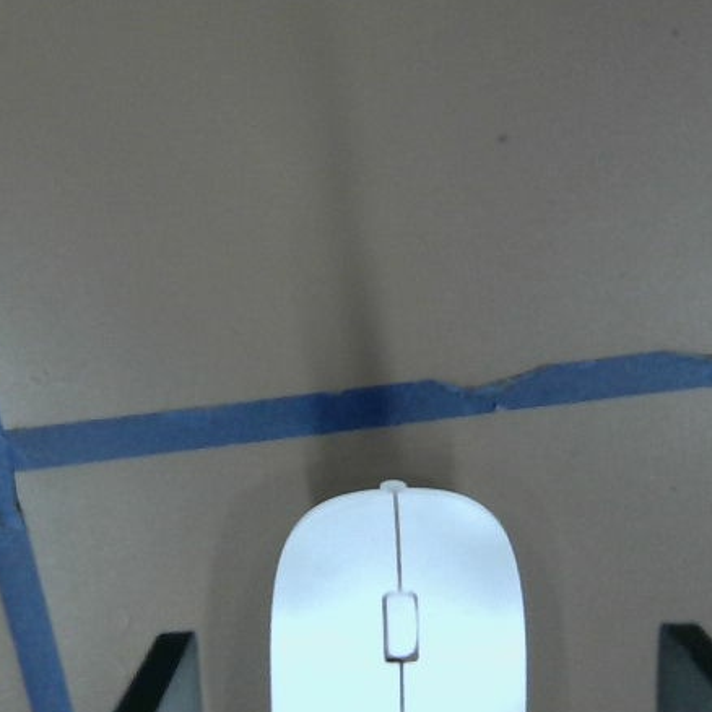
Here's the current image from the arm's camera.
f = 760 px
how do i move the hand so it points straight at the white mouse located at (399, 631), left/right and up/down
Left: 0.5 cm, up: 0.1 cm.
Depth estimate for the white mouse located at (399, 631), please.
16.4 cm.
